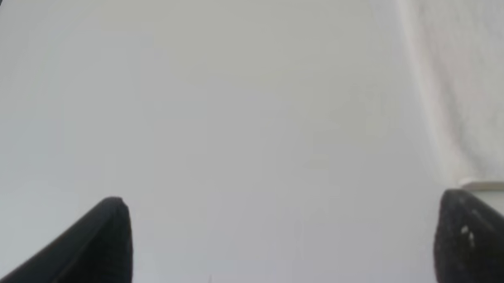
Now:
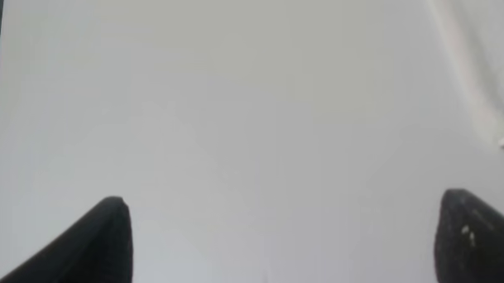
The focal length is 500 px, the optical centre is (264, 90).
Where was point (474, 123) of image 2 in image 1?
[439, 161]
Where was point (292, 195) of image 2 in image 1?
[255, 203]
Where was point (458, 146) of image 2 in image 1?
[421, 179]
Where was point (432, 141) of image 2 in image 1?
[397, 172]
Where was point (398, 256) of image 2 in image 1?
[352, 274]
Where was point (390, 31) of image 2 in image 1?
[369, 70]
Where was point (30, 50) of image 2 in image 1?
[19, 37]
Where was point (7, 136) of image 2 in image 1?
out of view
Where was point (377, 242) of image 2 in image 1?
[333, 258]
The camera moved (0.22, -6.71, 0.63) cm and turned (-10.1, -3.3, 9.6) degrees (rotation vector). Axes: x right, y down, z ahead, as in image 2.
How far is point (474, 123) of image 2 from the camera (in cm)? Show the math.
Same point in image 1: (439, 161)
Lens distortion: small
Without the rotation = (439, 161) rotated by (10.1, 3.3, -9.6) degrees = (473, 40)
Disparity in y = 40 - 123 = -83 px
Pixels from centre = 40 - 90 = -50 px
Depth = (focal length * move down - pixels from centre * move ahead) / disparity = (500 * (-6.71) - (-50) * 0.63) / (-83) = (-3355 - (-31.5)) / (-83) = -3323.5 / (-83) = 40.0 cm
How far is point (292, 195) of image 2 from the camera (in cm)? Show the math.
Same point in image 1: (255, 203)
Lens distortion: small
Without the rotation = (255, 203) rotated by (10.1, 3.3, -9.6) degrees = (295, 111)
Disparity in y = 111 - 195 = -84 px
Pixels from centre = 111 - 90 = 21 px
Depth = (focal length * move down - pixels from centre * move ahead) / disparity = (500 * (-6.71) - 21 * 0.63) / (-84) = (-3355 - 13.23) / (-84) = -3368.23 / (-84) = 40.1 cm
